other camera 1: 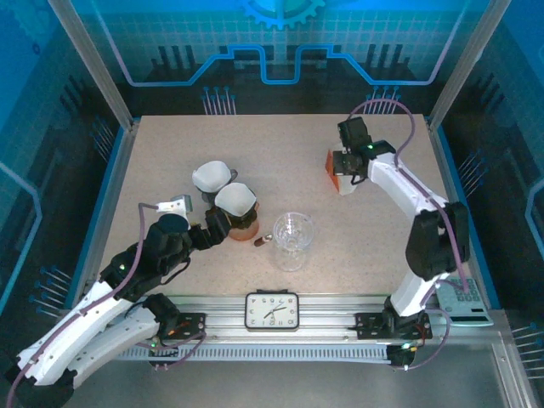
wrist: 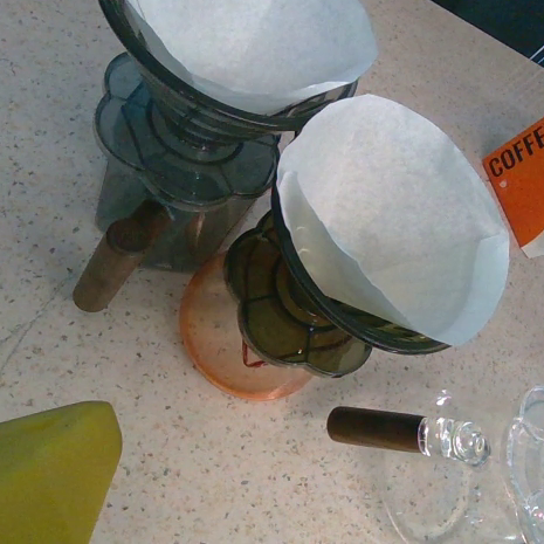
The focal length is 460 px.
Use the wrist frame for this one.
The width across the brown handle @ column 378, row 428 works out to 2.1 cm.
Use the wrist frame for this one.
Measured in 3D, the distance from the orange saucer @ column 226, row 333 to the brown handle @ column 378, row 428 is 11.2 cm.
